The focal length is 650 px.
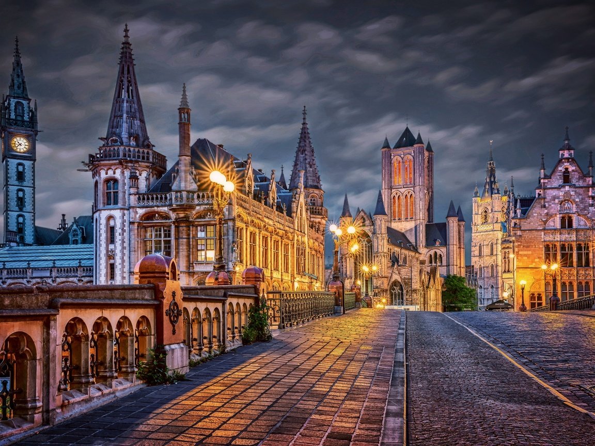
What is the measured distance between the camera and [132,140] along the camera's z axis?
165ft

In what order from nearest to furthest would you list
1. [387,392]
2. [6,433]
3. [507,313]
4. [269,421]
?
1. [6,433]
2. [269,421]
3. [387,392]
4. [507,313]

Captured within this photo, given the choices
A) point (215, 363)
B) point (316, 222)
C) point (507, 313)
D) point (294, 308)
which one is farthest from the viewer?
point (316, 222)

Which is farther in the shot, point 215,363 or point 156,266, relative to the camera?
point 215,363

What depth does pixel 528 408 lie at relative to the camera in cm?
765

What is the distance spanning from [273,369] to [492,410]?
142 inches

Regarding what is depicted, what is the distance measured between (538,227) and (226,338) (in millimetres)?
54129

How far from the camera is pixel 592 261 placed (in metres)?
59.9

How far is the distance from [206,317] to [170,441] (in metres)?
5.31

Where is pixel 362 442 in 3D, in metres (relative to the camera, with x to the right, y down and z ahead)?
(0.59, 1.97, 5.83)

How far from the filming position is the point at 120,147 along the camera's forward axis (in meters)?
49.3

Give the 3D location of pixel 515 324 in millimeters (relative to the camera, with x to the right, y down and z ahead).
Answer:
(6984, 3272, 20781)

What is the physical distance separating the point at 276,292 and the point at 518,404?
1016 centimetres

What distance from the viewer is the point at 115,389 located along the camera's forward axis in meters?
7.49

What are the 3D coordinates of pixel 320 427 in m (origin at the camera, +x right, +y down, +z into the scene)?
(0.23, 2.01, 6.35)

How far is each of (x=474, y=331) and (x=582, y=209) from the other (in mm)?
46357

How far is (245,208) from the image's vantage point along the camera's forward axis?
47156 millimetres

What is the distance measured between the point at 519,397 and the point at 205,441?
456cm

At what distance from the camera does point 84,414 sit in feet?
21.9

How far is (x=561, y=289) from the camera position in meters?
60.5

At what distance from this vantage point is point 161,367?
28.1 feet

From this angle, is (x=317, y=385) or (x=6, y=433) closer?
(x=6, y=433)

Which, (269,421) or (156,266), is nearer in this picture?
(269,421)
